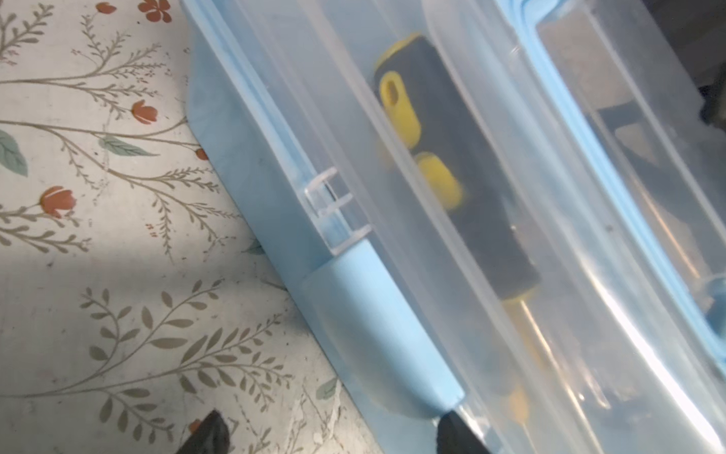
1. What is the depth value of the spot at pixel (458,82)?
(a) 0.042 m
(b) 0.084 m
(b)
2. depth of the spot at pixel (279,331)
(a) 0.267 m
(b) 0.452 m
(c) 0.157 m
(c)
3. What depth would a depth sensor at the camera report for the spot at pixel (198,313)?
(a) 0.246 m
(b) 0.081 m
(c) 0.430 m
(d) 0.141 m
(d)
4. What distance is the spot at pixel (377,300) from the camera at?
(a) 0.093 m
(b) 0.054 m
(a)
